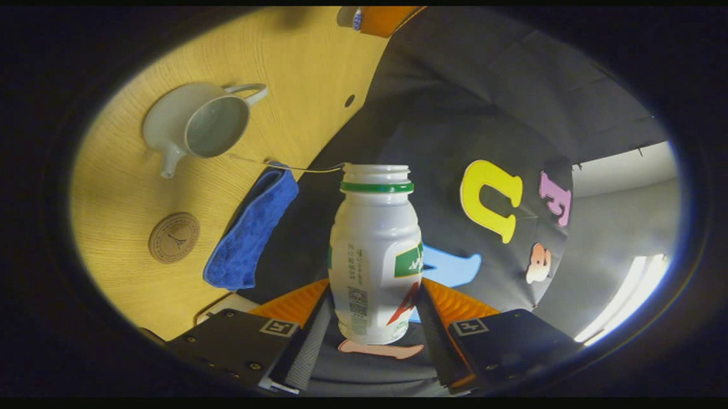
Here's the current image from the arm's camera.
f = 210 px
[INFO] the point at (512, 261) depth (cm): 54.2
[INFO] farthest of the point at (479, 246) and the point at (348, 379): point at (479, 246)
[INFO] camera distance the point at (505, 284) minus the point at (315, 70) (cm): 26.5
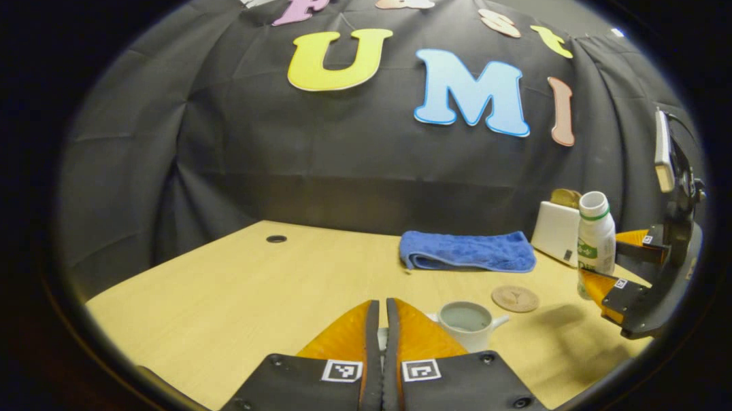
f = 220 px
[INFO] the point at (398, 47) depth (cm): 53.5
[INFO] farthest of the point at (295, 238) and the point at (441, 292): point at (295, 238)
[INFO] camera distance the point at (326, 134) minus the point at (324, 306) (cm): 32.3
